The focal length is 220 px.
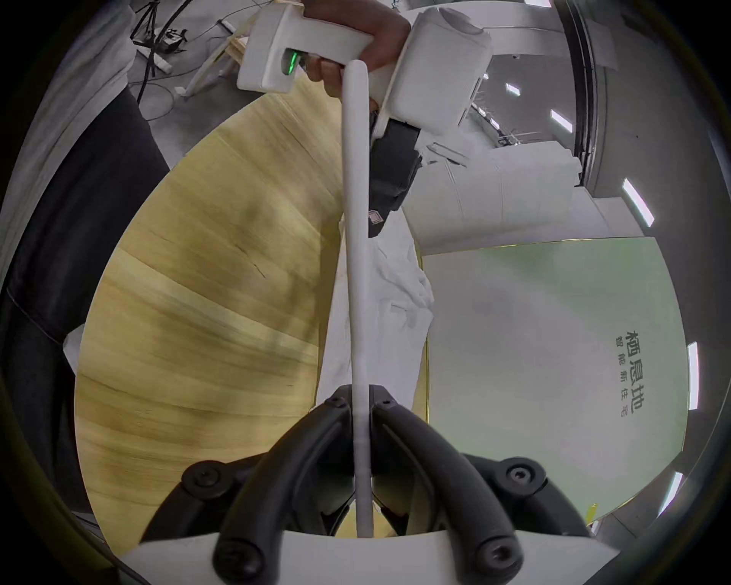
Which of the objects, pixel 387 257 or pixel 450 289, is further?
pixel 450 289

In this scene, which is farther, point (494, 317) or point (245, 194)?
point (494, 317)

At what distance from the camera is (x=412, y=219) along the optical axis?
2.435 feet

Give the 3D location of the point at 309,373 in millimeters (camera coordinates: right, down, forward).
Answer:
(-58, 82, 207)

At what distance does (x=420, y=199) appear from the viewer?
0.659 m

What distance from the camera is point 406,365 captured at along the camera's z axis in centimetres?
44.0

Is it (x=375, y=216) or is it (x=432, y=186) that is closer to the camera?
(x=375, y=216)

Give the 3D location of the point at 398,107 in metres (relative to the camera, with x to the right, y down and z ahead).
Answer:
(0.022, -0.127, 0.111)

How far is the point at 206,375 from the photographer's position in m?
0.117

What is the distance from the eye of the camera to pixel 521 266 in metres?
0.656

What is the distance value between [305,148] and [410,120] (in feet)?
0.620

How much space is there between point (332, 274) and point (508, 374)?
617 millimetres

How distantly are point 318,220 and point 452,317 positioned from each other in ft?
1.899

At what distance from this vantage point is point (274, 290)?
18.6 centimetres

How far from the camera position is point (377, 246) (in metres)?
0.372

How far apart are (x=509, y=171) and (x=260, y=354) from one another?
0.755 m

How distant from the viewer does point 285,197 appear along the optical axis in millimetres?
211

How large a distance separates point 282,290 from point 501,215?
791 mm

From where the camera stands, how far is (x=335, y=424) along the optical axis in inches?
2.88

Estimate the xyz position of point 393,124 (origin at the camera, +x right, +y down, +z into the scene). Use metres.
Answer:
(0.020, -0.120, 0.123)

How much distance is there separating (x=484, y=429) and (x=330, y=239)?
662 millimetres

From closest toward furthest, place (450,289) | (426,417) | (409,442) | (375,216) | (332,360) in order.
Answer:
(409,442), (375,216), (332,360), (426,417), (450,289)

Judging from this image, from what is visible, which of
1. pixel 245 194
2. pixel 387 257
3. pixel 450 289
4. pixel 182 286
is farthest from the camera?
pixel 450 289
